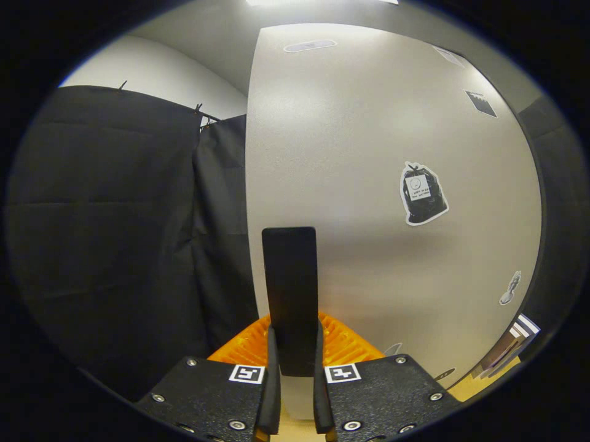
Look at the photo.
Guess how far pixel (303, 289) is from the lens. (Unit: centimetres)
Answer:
Looks like 10.8 cm.
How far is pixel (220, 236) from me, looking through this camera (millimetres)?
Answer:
1024 mm or so.
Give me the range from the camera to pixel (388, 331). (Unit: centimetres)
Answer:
The depth is 13.0 cm.
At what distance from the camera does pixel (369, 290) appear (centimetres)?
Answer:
Depth: 13.4 cm.
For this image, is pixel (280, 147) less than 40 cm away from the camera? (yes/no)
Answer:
Yes.
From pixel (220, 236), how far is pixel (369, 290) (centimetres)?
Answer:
About 100.0 cm, straight-line.
